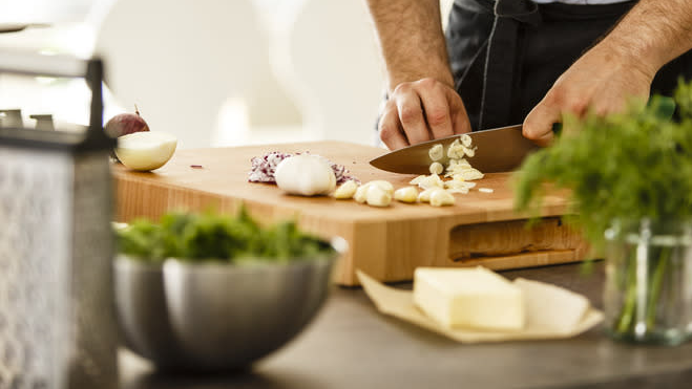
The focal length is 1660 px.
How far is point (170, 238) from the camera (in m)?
1.178
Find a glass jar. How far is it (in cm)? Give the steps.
Pixel: (652, 280)
Opposite edges: (648, 342), (655, 220)
Span in pixels = √((655 − 648)² + (342 − 220)²) = 122 px
Real span ≈ 9.2 cm
Distance from the camera = focal length × real span / span in pixels = 1660 × 9.2 / 122 = 125.2 cm
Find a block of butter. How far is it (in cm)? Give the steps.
Pixel: (468, 298)
Opposite edges: (414, 285), (524, 310)
Span in pixels = √((524 − 414)² + (310 − 285)²) = 113 px
Real span ≈ 8.8 cm
Distance from the camera = focal length × real span / span in pixels = 1660 × 8.8 / 113 = 129.3 cm
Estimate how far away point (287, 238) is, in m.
1.183
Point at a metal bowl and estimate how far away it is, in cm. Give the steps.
Pixel: (217, 307)
Opposite edges: (119, 320), (327, 295)
Span in pixels = √((327 − 119)² + (320 − 295)²) = 209 px
Real span ≈ 14.5 cm
Distance from the camera = focal length × real span / span in pixels = 1660 × 14.5 / 209 = 115.2 cm
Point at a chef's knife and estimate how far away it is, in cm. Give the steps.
Pixel: (487, 148)
Opposite edges: (372, 165), (674, 108)
Span in pixels = √((674 − 372)² + (165 − 108)²) = 307 px
Real span ≈ 34.4 cm
Distance from the camera = focal length × real span / span in pixels = 1660 × 34.4 / 307 = 186.0 cm
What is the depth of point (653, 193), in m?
1.220
